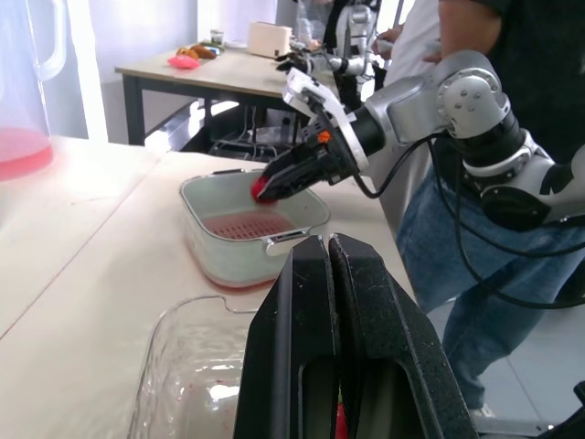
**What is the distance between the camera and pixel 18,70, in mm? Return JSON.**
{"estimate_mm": 482}

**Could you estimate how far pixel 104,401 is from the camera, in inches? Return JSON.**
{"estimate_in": 10.2}

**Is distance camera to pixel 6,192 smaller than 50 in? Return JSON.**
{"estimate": true}

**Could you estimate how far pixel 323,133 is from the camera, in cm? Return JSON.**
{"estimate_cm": 35.3}

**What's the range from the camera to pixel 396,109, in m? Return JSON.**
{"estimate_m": 0.347}

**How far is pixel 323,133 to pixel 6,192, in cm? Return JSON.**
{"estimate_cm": 45.2}

